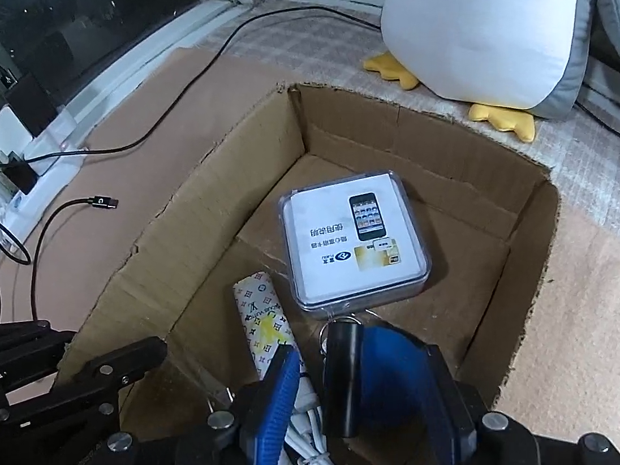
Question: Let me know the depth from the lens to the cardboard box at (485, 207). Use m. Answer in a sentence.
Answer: In camera coordinates, the cardboard box at (485, 207) has a depth of 0.19m.

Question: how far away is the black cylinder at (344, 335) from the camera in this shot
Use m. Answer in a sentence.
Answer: The camera is separated from the black cylinder at (344, 335) by 0.15m.

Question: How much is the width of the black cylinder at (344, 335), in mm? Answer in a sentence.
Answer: The black cylinder at (344, 335) measures 16mm across.

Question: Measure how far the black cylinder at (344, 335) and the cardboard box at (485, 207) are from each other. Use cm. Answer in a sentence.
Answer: A string stretched from the black cylinder at (344, 335) to the cardboard box at (485, 207) would measure 11cm.

